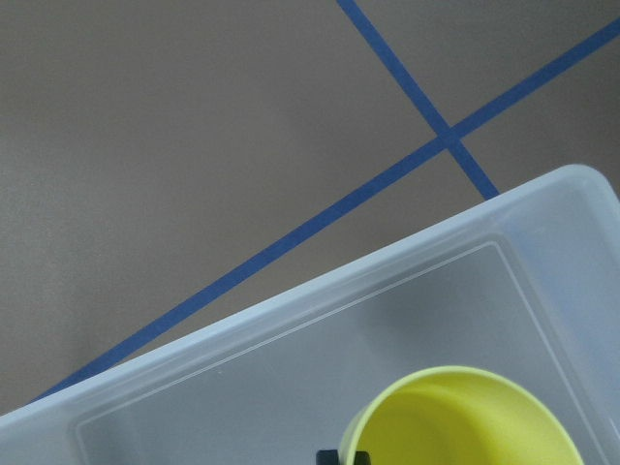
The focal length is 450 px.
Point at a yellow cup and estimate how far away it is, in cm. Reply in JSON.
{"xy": [442, 416], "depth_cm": 22.2}
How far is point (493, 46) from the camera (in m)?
0.30
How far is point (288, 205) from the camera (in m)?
0.30
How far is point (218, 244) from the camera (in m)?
0.30
